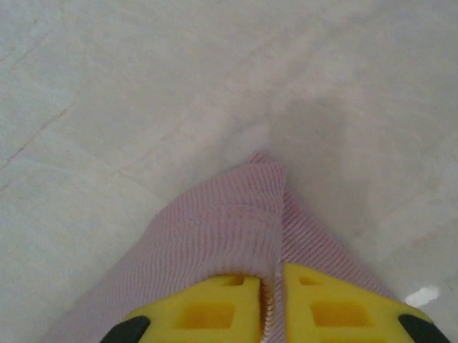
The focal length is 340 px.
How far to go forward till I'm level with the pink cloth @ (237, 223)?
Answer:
About 1.4 centimeters.
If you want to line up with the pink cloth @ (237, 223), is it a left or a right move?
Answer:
Left.
